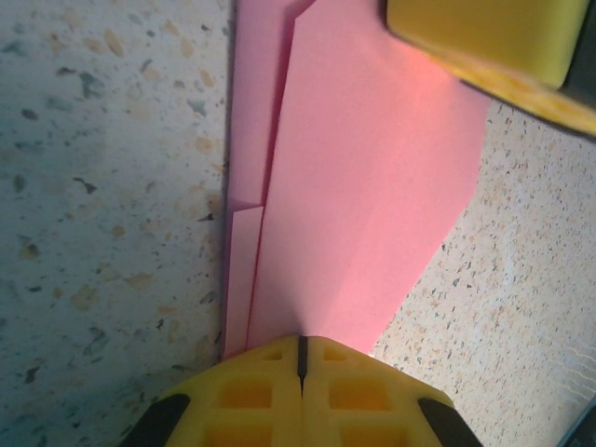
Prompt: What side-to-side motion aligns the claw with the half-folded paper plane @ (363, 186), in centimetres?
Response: 1.6cm to the right

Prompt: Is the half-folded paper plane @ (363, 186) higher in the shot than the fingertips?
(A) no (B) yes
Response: (B) yes

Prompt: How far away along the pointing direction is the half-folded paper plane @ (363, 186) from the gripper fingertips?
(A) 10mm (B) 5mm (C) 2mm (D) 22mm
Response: (D) 22mm

